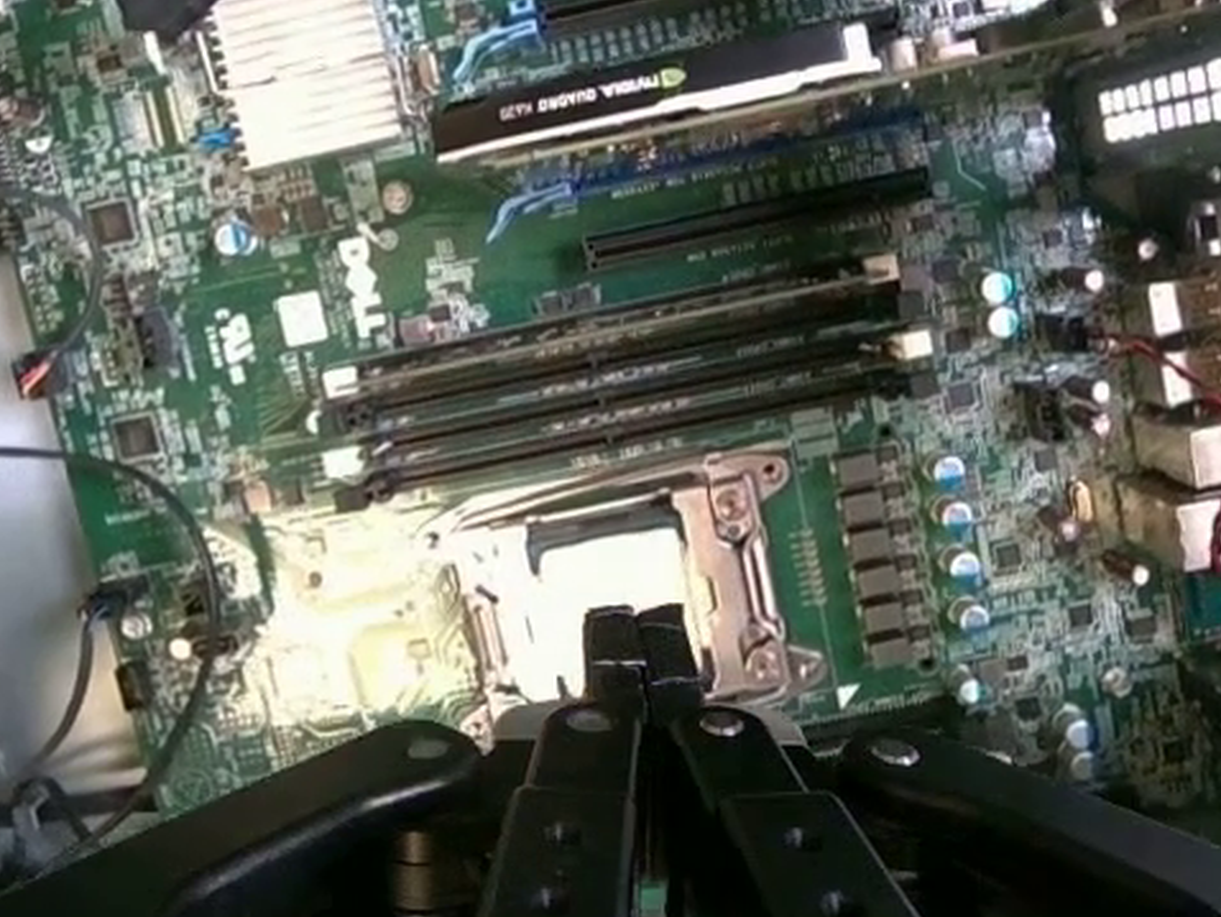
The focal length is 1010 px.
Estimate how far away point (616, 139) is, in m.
0.194
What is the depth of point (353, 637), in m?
0.282
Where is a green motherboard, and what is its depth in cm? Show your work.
Location: (473, 399)
Opposite edges: (107, 454), (1081, 210)
Span in pixels = √((1081 - 107)² + (454 - 210)²) = 1004 px
Physical span ≈ 27.2 cm
Distance from the camera = focal length · physical span / span in pixels = 1010 · 27.2 / 1004 = 27.4 cm
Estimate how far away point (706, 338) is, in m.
0.267
